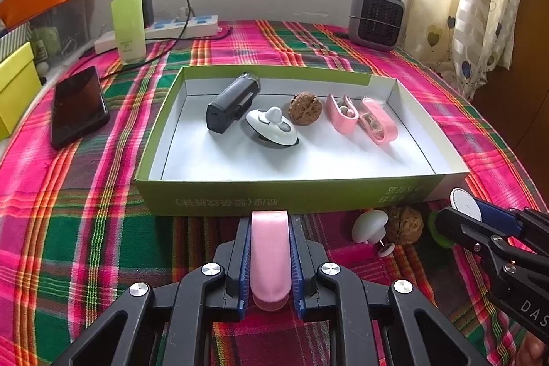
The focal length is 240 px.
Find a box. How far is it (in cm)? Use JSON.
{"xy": [288, 198], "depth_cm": 13.3}
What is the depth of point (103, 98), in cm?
21.3
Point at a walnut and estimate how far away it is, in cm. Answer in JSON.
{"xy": [304, 108], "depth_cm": 19.7}
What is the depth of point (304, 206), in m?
0.14
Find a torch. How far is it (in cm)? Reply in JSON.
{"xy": [232, 107], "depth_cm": 18.6}
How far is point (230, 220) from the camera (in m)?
0.14
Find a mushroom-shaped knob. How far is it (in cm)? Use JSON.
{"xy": [369, 230], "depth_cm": 12.4}
